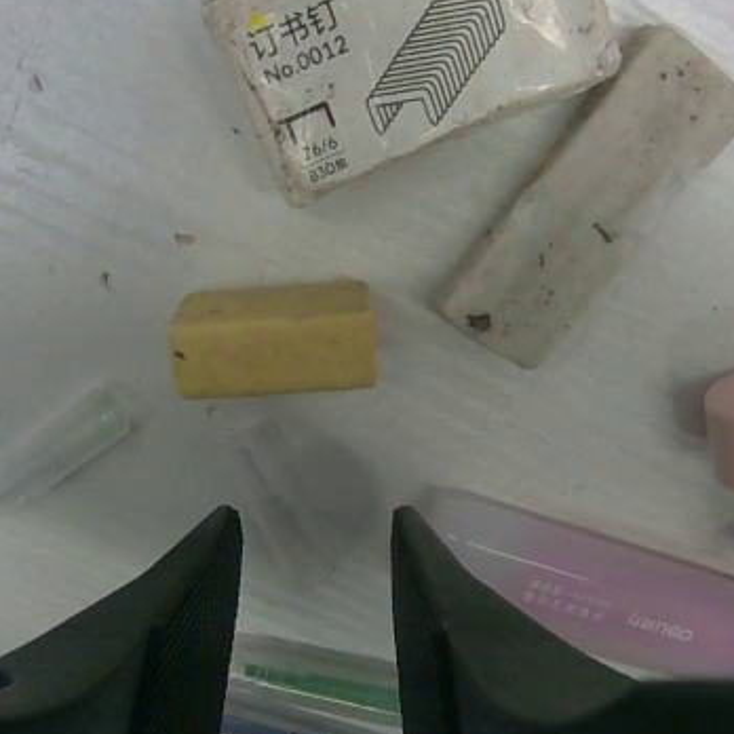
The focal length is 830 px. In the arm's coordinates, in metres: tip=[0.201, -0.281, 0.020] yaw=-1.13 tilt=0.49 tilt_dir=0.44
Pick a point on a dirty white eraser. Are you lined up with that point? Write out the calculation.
Dirty white eraser: at (669, 110)
Where the gripper would land: (306, 527)
Gap right in the picture: about 0.056 m
Gap up in the picture: about 0.077 m
Picture right, in the arm's axes = (cos(yaw), sin(yaw)) = (cos(-1.13), sin(-1.13)) = (0.427, -0.904)
Picture up, in the arm's axes = (-sin(yaw), cos(yaw)) = (0.904, 0.427)
Move = gap right * picture right + gap up * picture up = 0.056 * (0.427, -0.904) + 0.077 * (0.904, 0.427) = (0.094, -0.018) m
Target = tip + move = (0.201, -0.281) + (0.094, -0.018) = (0.295, -0.299) m
Distance to move = sqrt(0.094^2 + (-0.018)^2) = 0.096 m
Lined up (within 0.02 m)? 0.096 >= 0.02, so no
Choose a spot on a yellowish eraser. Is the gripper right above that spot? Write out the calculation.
Yellowish eraser: at (300, 338)
Where the gripper would land: (306, 527)
Gap right in the picture: about 0.001 m
Gap up in the picture: about 0.044 m
Picture right, in the arm's axes = (cos(yaw), sin(yaw)) = (cos(-1.13), sin(-1.13)) = (0.427, -0.904)
Picture up, in the arm's axes = (-sin(yaw), cos(yaw)) = (0.904, 0.427)
Move = gap right * picture right + gap up * picture up = 0.001 * (0.427, -0.904) + 0.044 * (0.904, 0.427) = (0.040, 0.018) m
Target = tip + move = (0.201, -0.281) + (0.040, 0.018) = (0.241, -0.263) m
Distance to move = sqrt(0.040^2 + 0.018^2) = 0.044 m
Lined up (within 0.02 m)? 0.044 >= 0.02, so no
